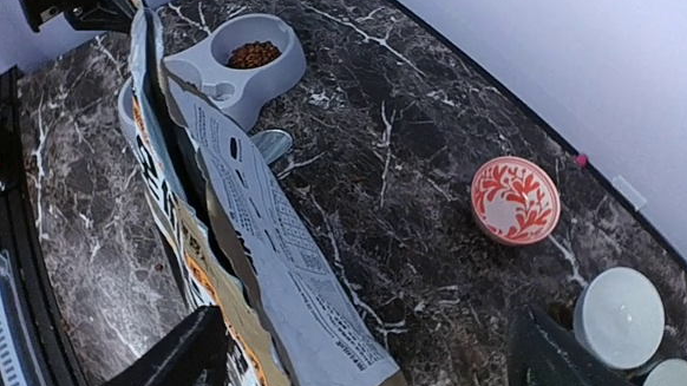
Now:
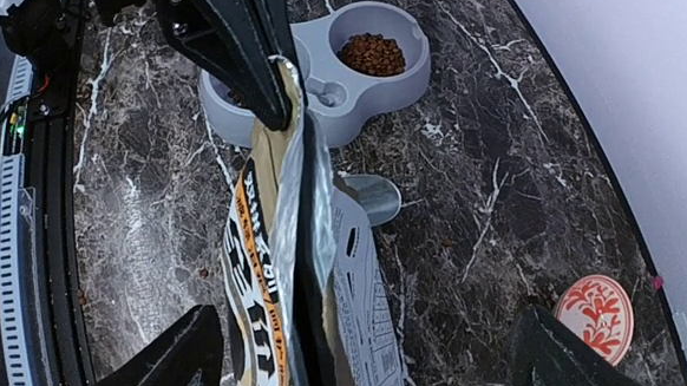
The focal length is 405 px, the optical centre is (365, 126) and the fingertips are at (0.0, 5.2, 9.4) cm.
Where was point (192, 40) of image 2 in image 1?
[87, 15]
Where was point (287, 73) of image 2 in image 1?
out of view
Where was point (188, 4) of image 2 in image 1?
out of view
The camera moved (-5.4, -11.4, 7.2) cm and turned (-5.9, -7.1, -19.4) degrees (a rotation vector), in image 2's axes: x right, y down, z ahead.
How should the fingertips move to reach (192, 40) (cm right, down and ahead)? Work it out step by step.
In image 1: (87, 15)
Lens distortion: too large to triangulate
Estimated depth: about 15.5 cm
Right of the camera: about -7.1 cm
Down from the camera: about -3.5 cm
Offset = (right, down, depth) - fingertips = (-7.1, -3.5, 15.5) - (0.0, 5.2, 9.4) = (-7.1, -8.7, 6.1) cm
If I closed now, would that point be between the fingertips? no
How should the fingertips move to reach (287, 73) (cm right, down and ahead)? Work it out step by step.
In image 1: out of view, so can't triangulate
Estimated depth: about 12.5 cm
Right of the camera = (x - centre x) * depth / focal length = (287 - 365) * 12.5 / 405 = -2.4 cm
Down from the camera = (y - centre y) * depth / focal length = (73 - 126) * 12.5 / 405 = -1.6 cm
Offset = (right, down, depth) - fingertips = (-2.4, -1.6, 12.5) - (0.0, 5.2, 9.4) = (-2.4, -6.8, 3.1) cm
If I closed now, would that point be between the fingertips? no
